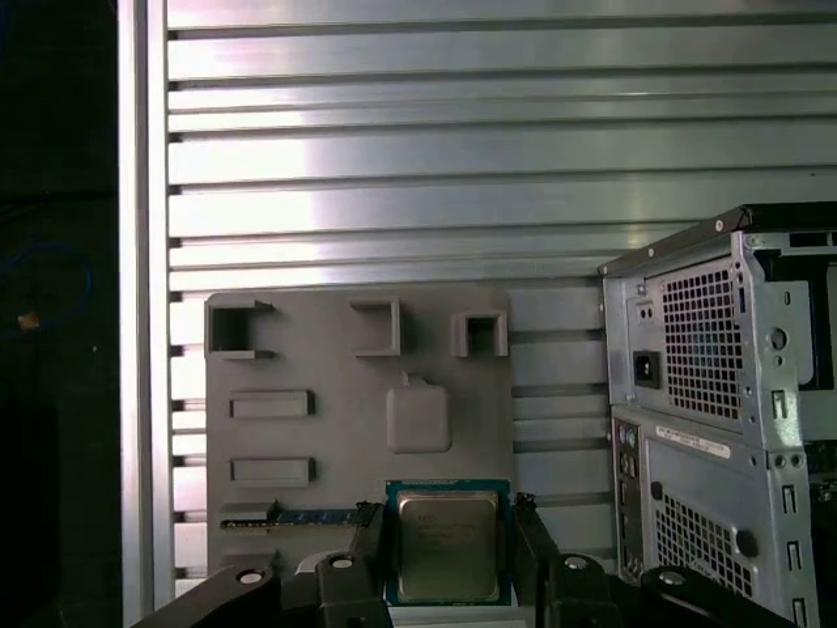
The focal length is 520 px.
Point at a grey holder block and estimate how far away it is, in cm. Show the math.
Position in the image: (478, 332)
Opposite edges: (451, 333), (506, 333)
Apparent span = 506 − 451 = 55 px
Actual span ≈ 3.6 cm
Distance from the camera = focal length × actual span ÷ apparent span = 520 × 3.6 ÷ 55 = 34.0 cm
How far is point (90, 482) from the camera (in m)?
1.187
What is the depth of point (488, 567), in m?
0.148
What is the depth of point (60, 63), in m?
1.241
